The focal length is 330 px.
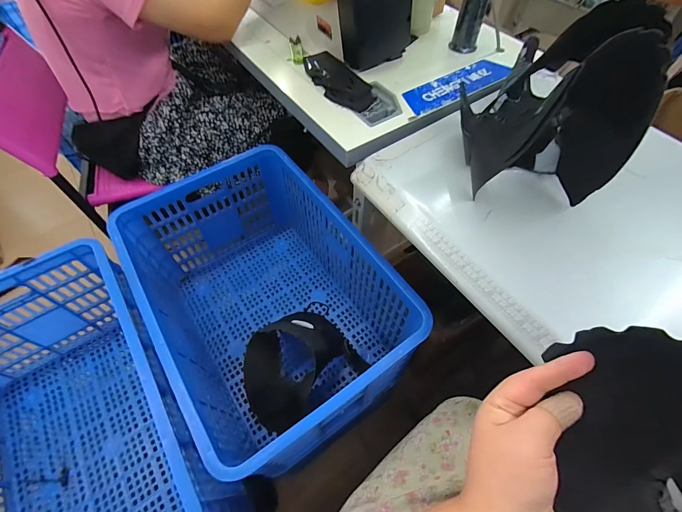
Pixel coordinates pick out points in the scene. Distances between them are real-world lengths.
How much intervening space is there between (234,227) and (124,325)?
1.423 ft

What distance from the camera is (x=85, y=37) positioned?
637 mm

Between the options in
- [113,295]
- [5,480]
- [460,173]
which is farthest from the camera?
[5,480]

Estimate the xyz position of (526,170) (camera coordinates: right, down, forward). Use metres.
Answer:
(0.308, -0.142, 0.551)

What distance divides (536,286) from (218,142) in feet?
2.66

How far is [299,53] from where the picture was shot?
71.0 centimetres

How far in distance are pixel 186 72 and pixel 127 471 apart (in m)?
0.97

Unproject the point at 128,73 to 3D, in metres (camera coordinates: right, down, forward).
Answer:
(-0.466, -0.400, 0.728)

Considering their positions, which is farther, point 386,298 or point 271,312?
point 271,312

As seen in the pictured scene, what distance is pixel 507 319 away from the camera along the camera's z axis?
435 mm

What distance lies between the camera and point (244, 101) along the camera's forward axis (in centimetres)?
89.7

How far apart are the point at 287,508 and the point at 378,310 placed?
0.66m

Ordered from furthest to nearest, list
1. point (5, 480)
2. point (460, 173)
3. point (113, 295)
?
point (5, 480) → point (113, 295) → point (460, 173)

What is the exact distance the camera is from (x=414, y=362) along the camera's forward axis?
1.03 meters

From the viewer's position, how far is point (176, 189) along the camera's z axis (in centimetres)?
75.6

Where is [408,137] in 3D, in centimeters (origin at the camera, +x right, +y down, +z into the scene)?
(11.8, -20.8, 58.2)

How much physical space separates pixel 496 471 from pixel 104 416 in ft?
2.80

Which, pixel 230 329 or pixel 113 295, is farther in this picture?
pixel 230 329

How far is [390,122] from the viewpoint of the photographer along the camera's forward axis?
595 millimetres

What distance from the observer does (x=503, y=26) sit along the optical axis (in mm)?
2071

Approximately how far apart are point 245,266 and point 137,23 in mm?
588

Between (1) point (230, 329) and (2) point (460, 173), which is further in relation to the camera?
(1) point (230, 329)

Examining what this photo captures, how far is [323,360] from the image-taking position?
0.66 meters
